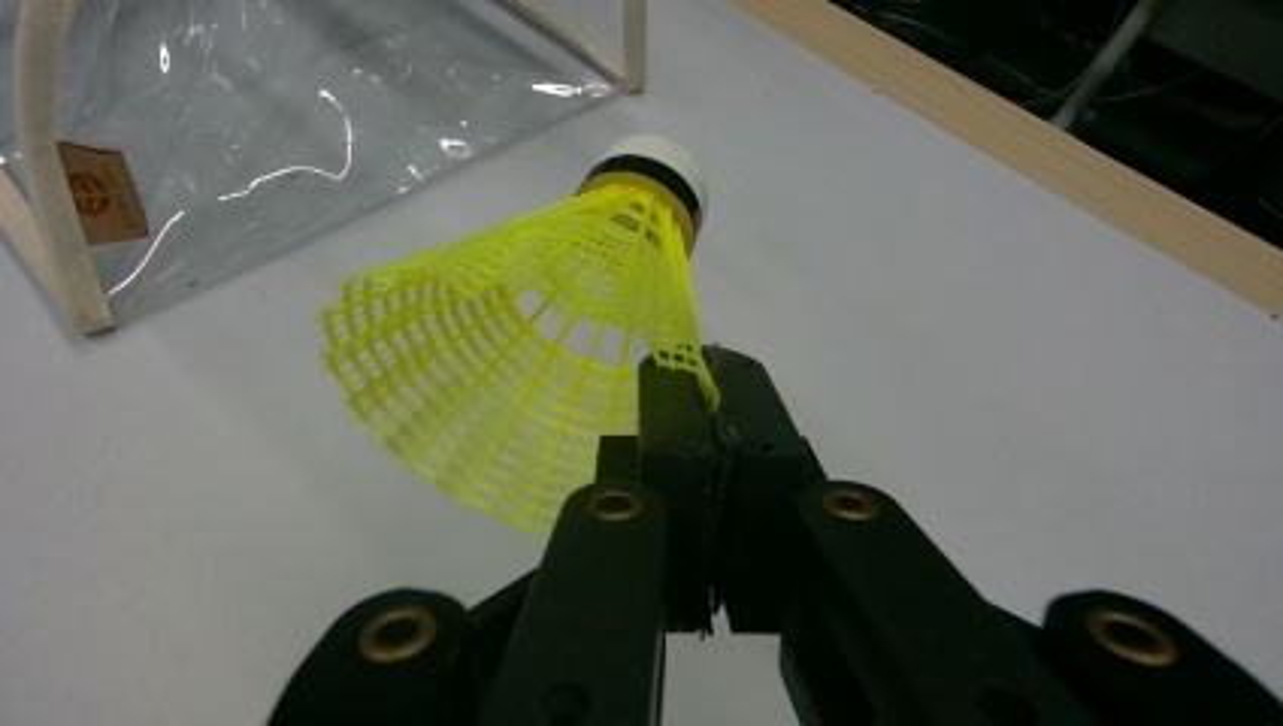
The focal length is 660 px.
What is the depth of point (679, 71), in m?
0.335
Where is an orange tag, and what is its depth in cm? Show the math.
Pixel: (101, 179)
Edges: (92, 149), (119, 239)
Apparent span = √((119 - 92)² + (239 - 149)²) = 94 px
Physical span ≈ 2.8 cm
Distance from the camera = focal length · physical span / apparent span = 660 · 2.8 / 94 = 19.7 cm
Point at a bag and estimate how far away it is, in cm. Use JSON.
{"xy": [219, 122], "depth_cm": 27.9}
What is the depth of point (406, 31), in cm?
33.2
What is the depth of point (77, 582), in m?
0.172
